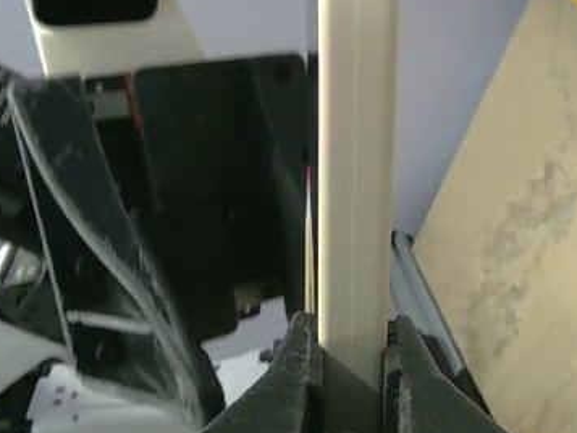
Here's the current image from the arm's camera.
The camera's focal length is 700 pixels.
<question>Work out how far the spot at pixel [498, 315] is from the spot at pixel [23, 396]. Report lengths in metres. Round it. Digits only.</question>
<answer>0.36</answer>
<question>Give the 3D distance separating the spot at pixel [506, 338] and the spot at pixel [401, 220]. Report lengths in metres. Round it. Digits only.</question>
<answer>0.29</answer>
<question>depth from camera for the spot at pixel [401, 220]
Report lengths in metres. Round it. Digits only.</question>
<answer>0.78</answer>
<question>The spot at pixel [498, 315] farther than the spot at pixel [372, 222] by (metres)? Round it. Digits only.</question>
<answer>0.43</answer>
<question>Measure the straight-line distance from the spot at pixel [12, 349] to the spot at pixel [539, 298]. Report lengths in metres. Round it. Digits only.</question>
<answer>0.35</answer>
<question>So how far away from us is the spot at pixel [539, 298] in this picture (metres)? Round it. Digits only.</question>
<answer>0.48</answer>
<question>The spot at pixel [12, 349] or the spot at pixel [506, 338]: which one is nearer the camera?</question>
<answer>spot at pixel [12, 349]</answer>
